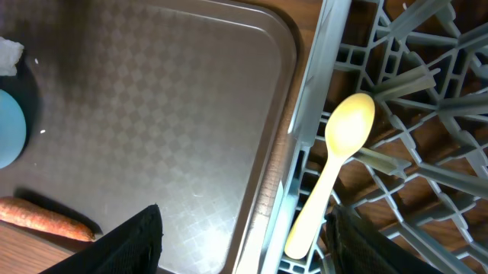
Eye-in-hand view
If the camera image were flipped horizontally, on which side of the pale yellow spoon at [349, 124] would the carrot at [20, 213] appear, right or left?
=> right
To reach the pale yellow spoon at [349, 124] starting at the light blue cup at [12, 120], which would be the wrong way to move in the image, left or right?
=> left
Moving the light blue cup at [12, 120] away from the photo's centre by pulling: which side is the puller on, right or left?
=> left
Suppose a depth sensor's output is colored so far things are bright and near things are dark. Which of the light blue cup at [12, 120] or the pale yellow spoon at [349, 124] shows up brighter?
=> the light blue cup
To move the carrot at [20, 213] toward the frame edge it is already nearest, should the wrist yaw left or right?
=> right
